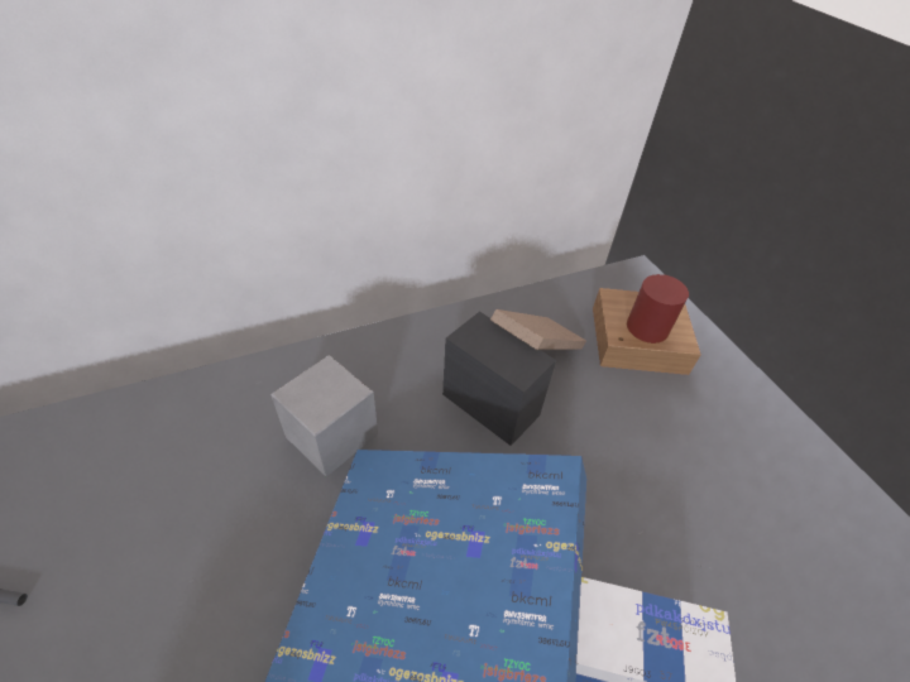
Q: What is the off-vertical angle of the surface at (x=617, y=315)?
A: 90 degrees
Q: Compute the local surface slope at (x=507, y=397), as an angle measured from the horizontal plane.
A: 90 degrees
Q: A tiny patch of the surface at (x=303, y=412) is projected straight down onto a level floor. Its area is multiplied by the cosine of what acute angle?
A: 1 degree
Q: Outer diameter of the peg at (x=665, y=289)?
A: 3.5 cm
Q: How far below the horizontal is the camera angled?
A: 48 degrees
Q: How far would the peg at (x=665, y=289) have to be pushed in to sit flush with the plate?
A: 4.3 cm
